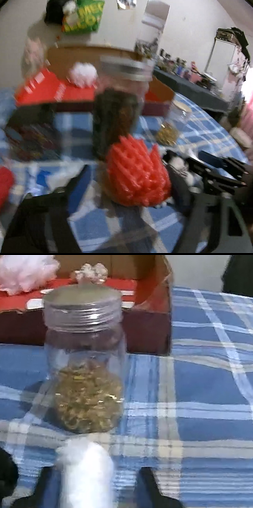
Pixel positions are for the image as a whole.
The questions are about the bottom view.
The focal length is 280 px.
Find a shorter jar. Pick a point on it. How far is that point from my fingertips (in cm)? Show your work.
Where the fingertips would meet: pixel (96, 481), depth ≈ 12.9 cm
Shorter jar: pixel (85, 360), depth ≈ 13.8 cm
Forward = object depth − fingertip depth = 13.8 − 12.9 = 0.9 cm
Right of the fingertips ≈ -0.5 cm
Down from the fingertips ≈ -5.8 cm
Straight-line distance = √(forward² + right² + down²) = √(0.9² + (-0.5)² + (-5.8)²) = 5.9 cm
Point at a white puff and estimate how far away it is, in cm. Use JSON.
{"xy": [27, 267], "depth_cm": 35.6}
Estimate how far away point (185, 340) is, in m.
0.255
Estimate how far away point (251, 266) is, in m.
0.838
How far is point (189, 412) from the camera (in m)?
0.173
